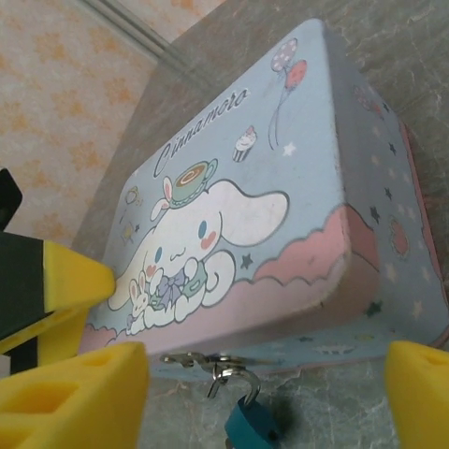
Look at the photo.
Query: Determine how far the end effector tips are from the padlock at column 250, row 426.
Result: 8.5 cm.
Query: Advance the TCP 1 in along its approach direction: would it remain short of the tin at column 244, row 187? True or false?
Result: True.
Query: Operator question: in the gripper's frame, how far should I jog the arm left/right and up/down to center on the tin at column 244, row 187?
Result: Left 0.8 cm, up 2.3 cm.
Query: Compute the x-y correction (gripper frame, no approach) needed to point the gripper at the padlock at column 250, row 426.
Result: Left 0.7 cm, down 7.7 cm.
